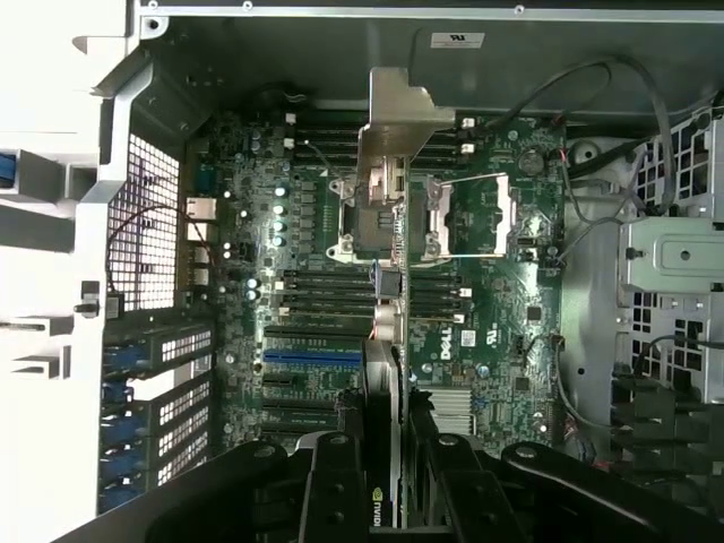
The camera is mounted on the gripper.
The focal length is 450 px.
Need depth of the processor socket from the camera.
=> About 36.7 centimetres.
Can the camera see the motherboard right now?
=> Yes.
